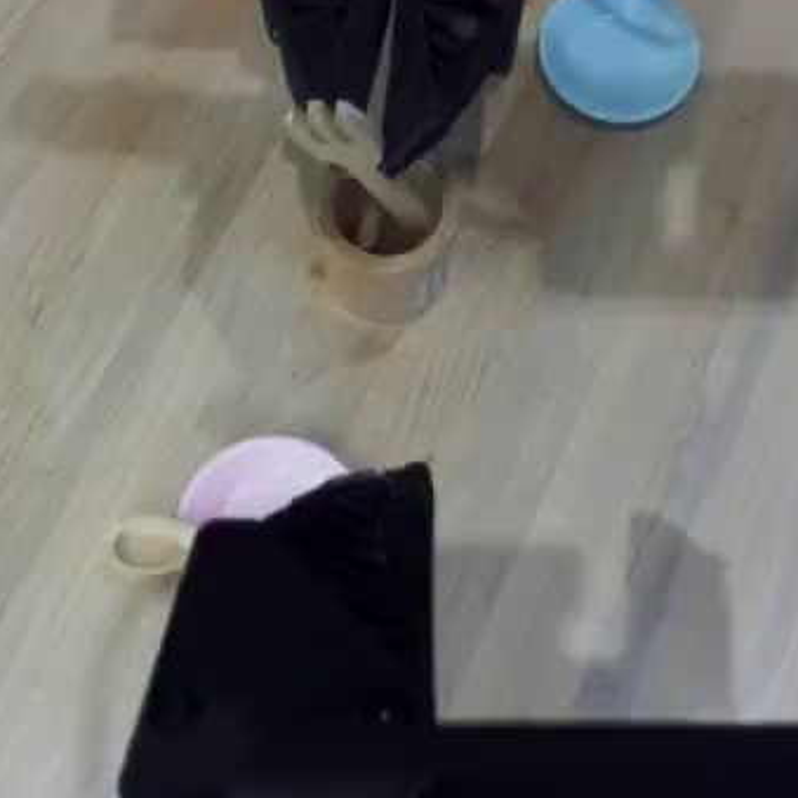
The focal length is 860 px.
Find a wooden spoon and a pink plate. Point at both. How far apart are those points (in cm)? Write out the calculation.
Wooden spoon: pixel (154, 549), depth ≈ 34.4 cm
Pink plate: pixel (257, 483), depth ≈ 36.2 cm
Difference in the image plane ≈ 4.5 cm
Depth difference = 36.2 - 34.4 = 1.8 cm
Straight-line distance = sqrt(difference in the image plane^2 + depth difference^2) = sqrt(4.5^2 + 1.8^2) = 4.8 cm
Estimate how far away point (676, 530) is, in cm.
37.6
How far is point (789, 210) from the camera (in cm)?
41.4
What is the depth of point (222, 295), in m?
0.386
